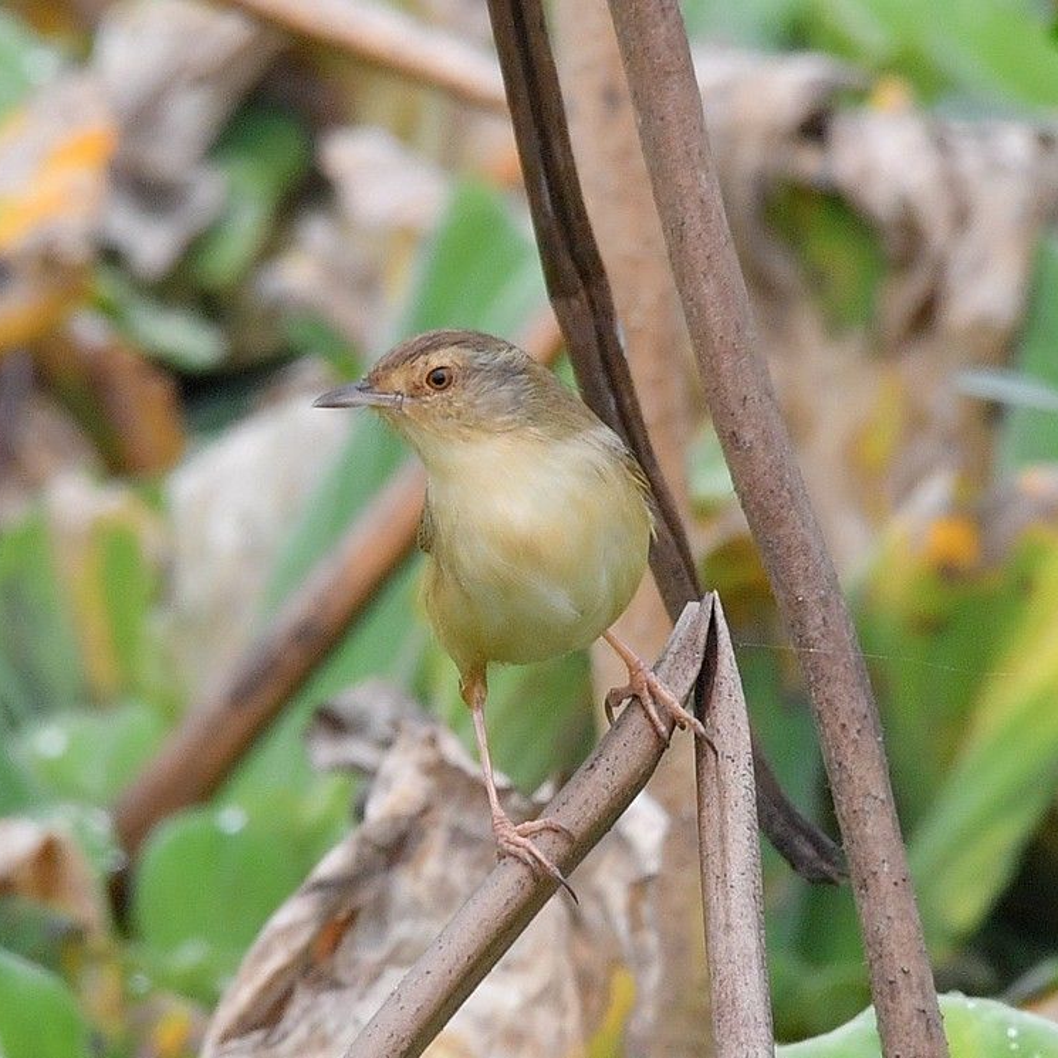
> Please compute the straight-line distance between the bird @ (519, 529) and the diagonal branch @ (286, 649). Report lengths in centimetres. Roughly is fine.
Somewhere around 27 centimetres.
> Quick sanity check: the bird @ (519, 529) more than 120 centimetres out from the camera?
No.
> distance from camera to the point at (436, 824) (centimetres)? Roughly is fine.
Looks like 54 centimetres.
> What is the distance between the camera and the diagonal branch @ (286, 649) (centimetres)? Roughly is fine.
It's 75 centimetres away.
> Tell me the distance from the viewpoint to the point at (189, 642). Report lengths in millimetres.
847 millimetres from the camera.
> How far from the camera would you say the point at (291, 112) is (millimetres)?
1098 millimetres.
